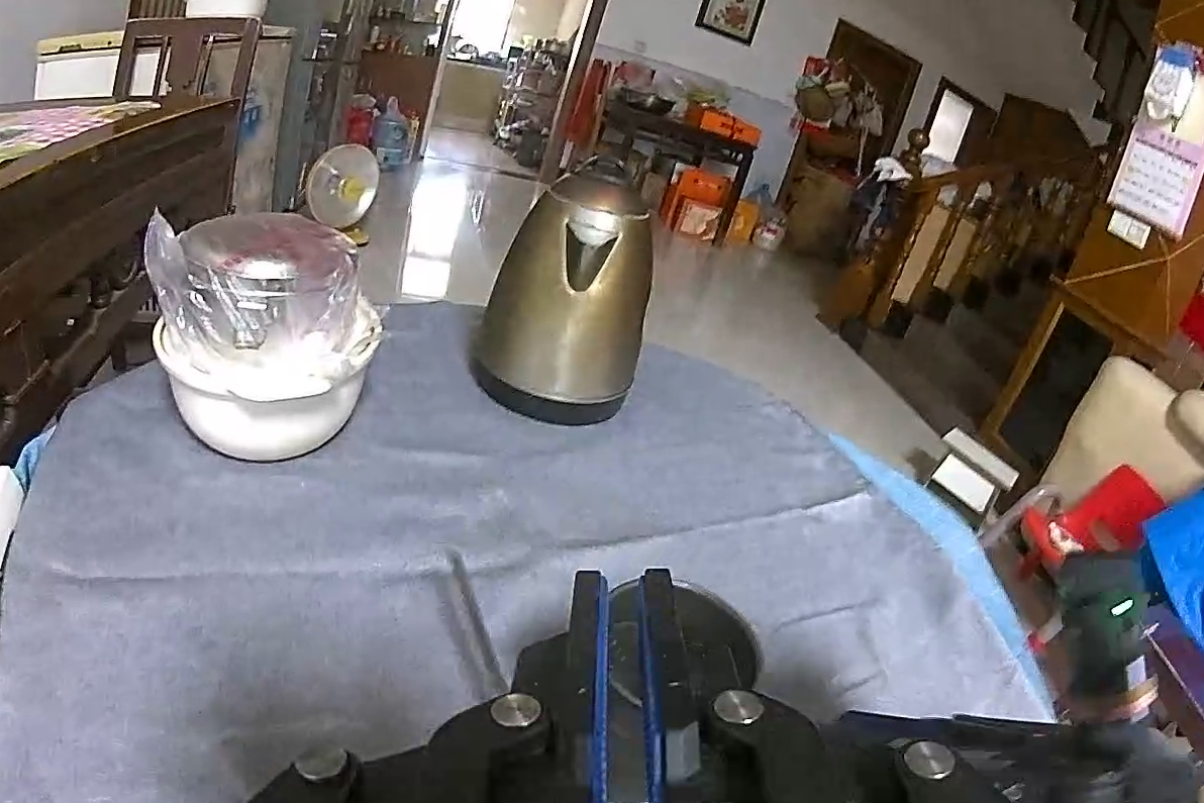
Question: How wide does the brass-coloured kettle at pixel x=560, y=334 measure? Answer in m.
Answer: It's about 0.155 metres across.

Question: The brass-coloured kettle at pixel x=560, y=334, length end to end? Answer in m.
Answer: Best guess, 0.277 metres.

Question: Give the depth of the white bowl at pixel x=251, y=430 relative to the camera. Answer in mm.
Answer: The depth is 456 millimetres.

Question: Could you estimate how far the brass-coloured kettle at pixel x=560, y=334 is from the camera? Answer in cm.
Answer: 61.5 centimetres or so.

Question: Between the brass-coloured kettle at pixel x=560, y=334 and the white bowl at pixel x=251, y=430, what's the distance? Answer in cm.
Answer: Approximately 31.0 centimetres.

